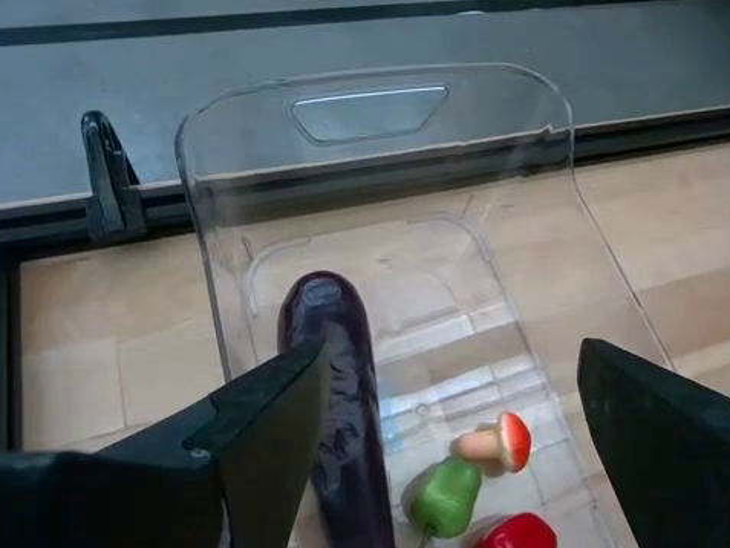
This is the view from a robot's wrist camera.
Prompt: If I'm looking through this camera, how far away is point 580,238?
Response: 324 millimetres.

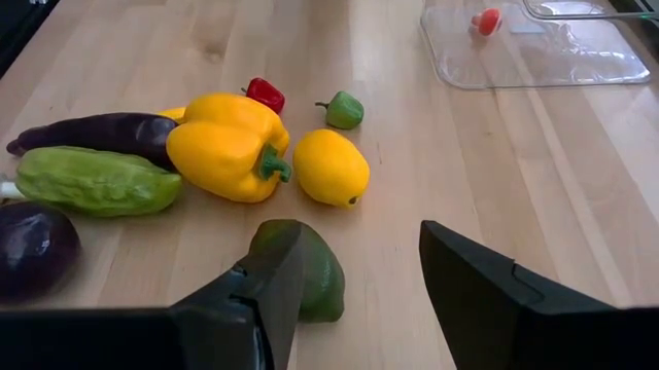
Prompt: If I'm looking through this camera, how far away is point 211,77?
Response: 353 millimetres.

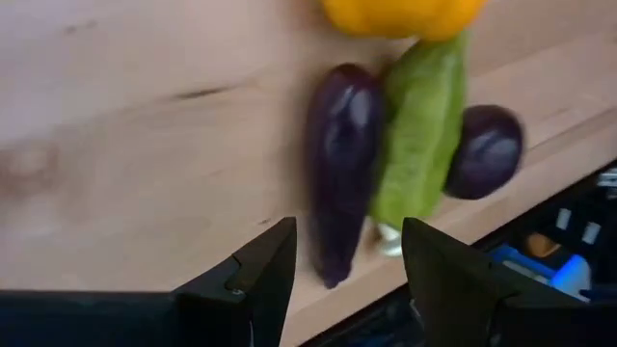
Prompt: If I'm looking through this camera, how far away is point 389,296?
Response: 316 millimetres.

